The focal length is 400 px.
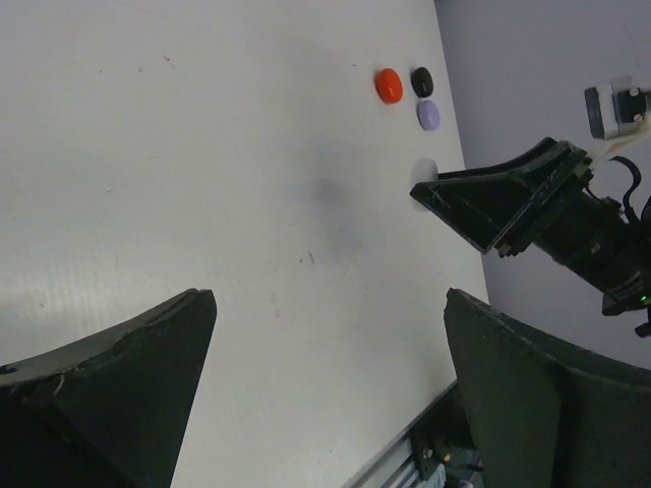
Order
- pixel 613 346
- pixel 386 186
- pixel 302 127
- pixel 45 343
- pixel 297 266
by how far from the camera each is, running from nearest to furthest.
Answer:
pixel 45 343 < pixel 297 266 < pixel 302 127 < pixel 386 186 < pixel 613 346

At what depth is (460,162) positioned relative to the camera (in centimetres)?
76.3

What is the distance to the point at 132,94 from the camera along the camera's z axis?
0.287 meters

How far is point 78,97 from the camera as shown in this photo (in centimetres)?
25.8

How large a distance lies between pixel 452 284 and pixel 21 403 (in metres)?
0.653

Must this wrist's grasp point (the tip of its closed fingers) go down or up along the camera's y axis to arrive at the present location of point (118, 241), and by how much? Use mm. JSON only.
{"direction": "up", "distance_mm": 22}

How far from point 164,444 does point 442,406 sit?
0.531 metres

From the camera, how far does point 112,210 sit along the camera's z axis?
0.870 feet

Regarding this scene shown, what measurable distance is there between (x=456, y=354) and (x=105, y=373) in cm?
10.3

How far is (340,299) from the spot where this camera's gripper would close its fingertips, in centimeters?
28.8

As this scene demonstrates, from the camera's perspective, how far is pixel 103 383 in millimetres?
79

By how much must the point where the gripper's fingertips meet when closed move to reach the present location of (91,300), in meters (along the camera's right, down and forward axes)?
(-0.148, 0.015, 0.099)

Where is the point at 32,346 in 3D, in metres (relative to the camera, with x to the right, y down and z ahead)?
(-0.166, 0.055, 0.222)

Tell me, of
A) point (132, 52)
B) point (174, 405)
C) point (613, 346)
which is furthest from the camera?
point (613, 346)

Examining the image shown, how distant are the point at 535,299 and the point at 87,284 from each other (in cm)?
76.2

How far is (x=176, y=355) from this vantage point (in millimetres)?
116

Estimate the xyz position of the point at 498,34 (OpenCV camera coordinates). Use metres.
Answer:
(0.330, -0.409, 0.753)

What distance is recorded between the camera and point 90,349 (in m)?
0.087

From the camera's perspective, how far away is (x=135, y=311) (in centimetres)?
26.8

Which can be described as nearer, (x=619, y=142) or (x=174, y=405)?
(x=174, y=405)

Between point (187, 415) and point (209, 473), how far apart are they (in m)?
0.205

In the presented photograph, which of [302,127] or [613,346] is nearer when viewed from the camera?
[302,127]

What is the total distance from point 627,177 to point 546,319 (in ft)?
0.936

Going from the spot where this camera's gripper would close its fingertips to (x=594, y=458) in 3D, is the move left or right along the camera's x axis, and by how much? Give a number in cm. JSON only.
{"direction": "right", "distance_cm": 4.3}

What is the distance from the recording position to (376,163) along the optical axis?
530mm

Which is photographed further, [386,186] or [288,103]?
[386,186]

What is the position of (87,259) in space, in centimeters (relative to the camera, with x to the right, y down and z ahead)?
(-15.0, 0.7, 25.0)
